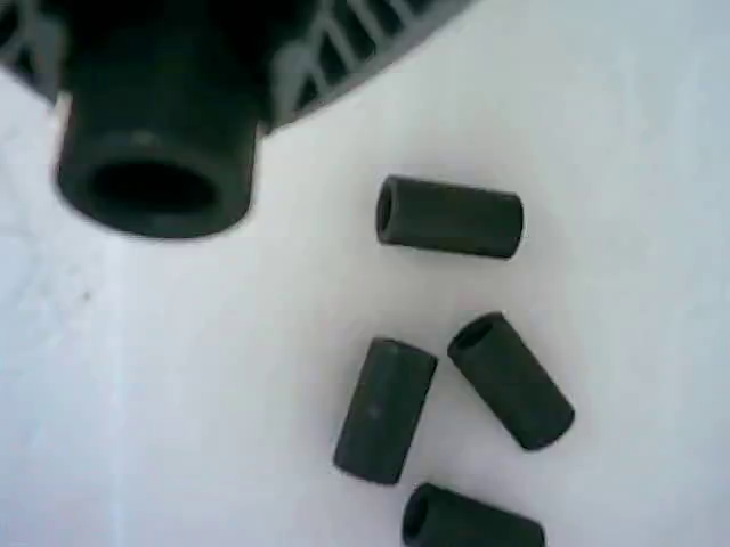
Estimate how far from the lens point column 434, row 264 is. 29 cm
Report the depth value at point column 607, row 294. 28 cm
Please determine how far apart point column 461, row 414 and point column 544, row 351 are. 6 cm
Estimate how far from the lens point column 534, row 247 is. 29 cm
